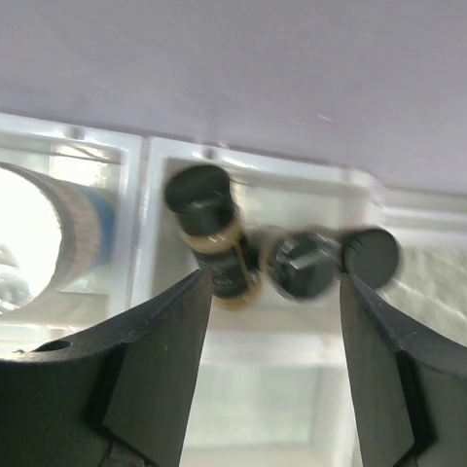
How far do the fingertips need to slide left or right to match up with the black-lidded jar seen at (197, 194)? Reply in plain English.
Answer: Seen from the wrist camera, the black-lidded jar seen at (197, 194) is offset from the fingertips by 4.7 cm to the left.
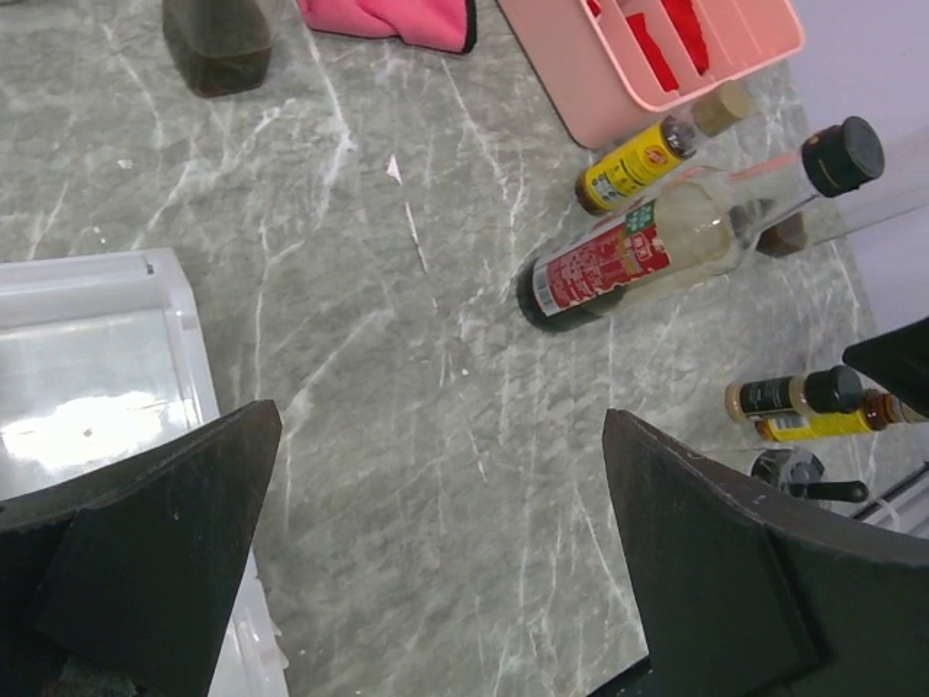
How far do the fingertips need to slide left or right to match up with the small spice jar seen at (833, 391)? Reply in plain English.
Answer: Seen from the wrist camera, the small spice jar seen at (833, 391) is offset from the fingertips by 30.5 cm to the right.
